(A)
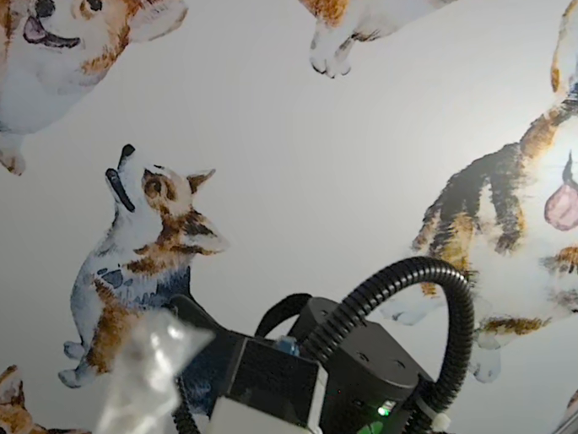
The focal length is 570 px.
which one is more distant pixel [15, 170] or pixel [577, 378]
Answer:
Pixel [577, 378].
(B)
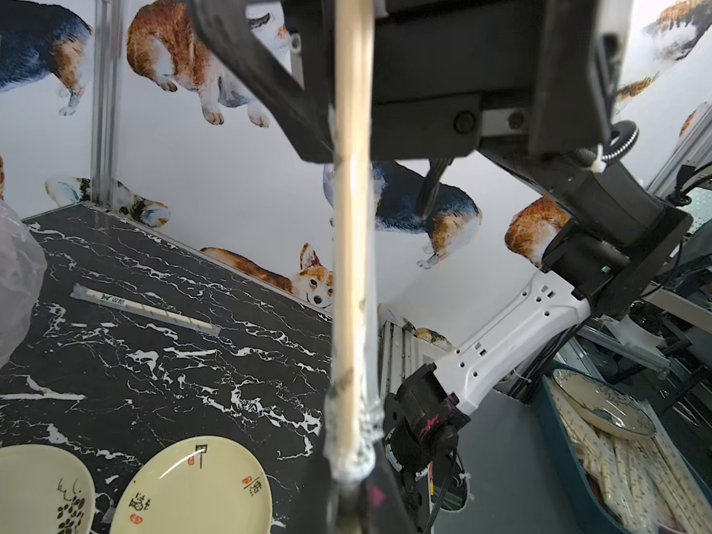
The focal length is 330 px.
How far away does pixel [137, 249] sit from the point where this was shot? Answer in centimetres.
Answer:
62.9cm.
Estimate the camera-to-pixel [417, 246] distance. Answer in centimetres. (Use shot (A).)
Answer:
75.7cm.
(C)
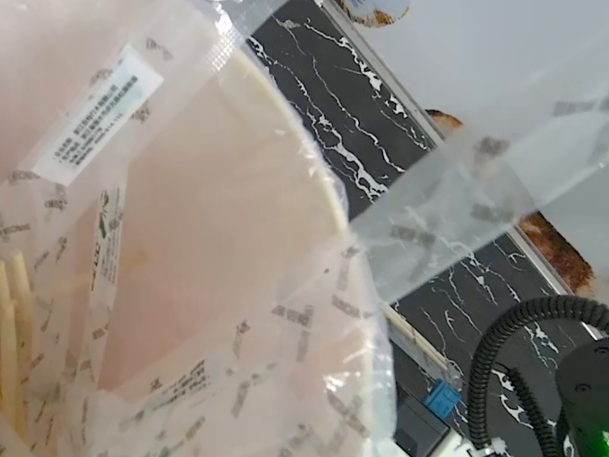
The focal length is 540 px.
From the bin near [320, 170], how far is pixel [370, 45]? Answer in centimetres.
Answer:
53.7cm.
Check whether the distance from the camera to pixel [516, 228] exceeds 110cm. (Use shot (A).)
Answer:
No.
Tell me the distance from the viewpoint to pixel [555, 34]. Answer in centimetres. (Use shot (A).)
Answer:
74.7cm.
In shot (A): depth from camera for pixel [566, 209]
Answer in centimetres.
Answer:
77.5cm.
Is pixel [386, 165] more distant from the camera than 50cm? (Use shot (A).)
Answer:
Yes.
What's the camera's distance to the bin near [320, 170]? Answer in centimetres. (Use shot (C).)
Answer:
14.5cm.
